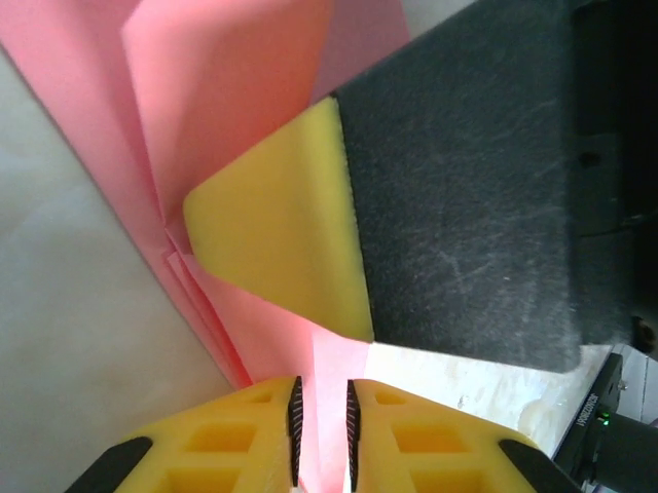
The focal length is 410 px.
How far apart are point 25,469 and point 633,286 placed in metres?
0.108

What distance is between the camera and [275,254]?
6.3cm

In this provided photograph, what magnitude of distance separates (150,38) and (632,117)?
82mm

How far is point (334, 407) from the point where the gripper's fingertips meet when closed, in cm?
3.4

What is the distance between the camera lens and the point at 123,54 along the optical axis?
0.072 m

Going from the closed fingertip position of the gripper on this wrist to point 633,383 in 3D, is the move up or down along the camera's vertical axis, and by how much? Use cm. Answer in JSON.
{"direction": "down", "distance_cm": 13.8}

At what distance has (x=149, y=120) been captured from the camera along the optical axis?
0.077 metres

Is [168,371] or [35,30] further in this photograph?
[168,371]

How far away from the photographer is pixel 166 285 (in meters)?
0.083

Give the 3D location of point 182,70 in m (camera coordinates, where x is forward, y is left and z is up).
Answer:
(0.080, 0.028, 0.036)

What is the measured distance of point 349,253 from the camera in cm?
5.6

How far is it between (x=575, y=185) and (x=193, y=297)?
0.240 feet

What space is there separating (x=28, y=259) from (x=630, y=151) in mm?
98

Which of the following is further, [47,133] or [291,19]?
[291,19]

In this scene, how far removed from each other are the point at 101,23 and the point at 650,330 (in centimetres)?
10.6

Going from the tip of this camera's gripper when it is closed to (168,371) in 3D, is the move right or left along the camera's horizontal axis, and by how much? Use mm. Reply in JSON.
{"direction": "left", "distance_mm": 34}

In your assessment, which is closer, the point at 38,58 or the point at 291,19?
the point at 38,58

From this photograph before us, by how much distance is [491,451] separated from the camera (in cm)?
6.1

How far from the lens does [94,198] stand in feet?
0.236

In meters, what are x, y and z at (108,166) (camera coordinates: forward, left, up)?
(0.073, 0.039, 0.015)

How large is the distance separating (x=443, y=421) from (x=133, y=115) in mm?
79

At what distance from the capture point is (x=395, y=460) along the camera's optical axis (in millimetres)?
59

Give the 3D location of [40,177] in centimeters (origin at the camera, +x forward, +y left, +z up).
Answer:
(6.6, 4.6, 1.2)

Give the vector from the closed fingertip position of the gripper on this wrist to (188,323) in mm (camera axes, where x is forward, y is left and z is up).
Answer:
(-6, 30, 18)

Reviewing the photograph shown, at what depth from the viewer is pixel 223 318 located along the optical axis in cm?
9.3
